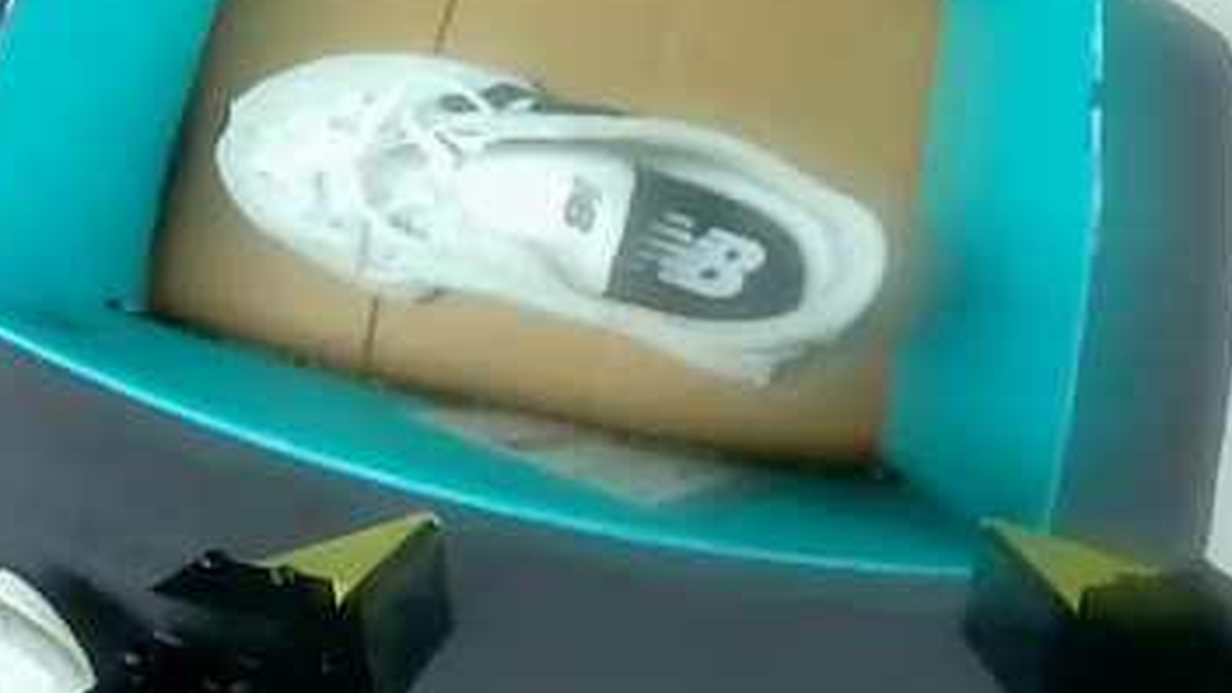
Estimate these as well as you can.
how wide the white shoe located at (418, 176) is?
[a] 7.1 centimeters [b] 26.3 centimeters [c] 17.0 centimeters [d] 11.0 centimeters
Answer: a
